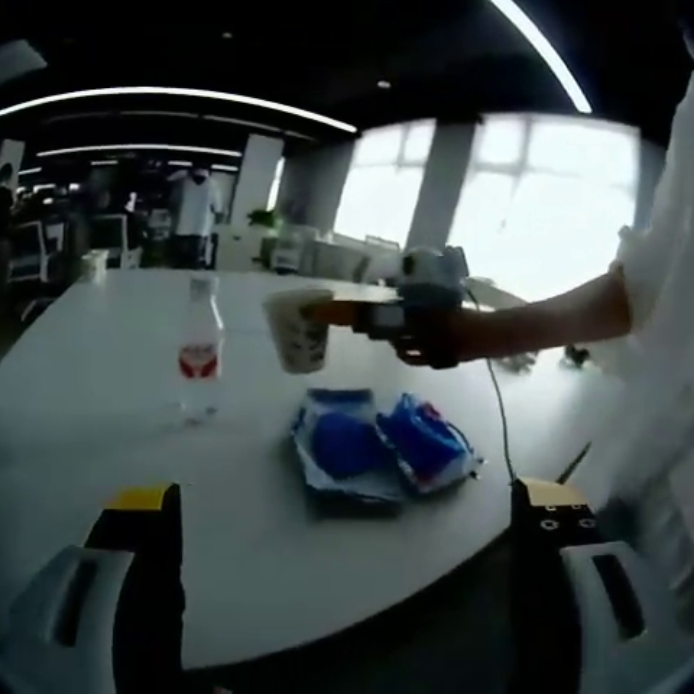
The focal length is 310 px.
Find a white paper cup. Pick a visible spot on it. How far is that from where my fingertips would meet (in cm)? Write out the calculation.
Where the fingertips would meet: at (331, 475), depth ≈ 12.4 cm
White paper cup: at (298, 331), depth ≈ 30.5 cm
Ahead = object depth − fingertip depth = 30.5 − 12.4 = 18.1 cm
Right of the fingertips ≈ -3.6 cm
Down from the fingertips ≈ -7.6 cm
Straight-line distance = √(ahead² + right² + down²) = √(18.1² + (-3.6)² + (-7.6)²) = 20.0 cm
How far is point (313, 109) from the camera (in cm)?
359.7
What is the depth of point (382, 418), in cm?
40.2
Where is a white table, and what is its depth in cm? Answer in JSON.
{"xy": [106, 434], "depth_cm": 27.8}
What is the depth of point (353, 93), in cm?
297.6
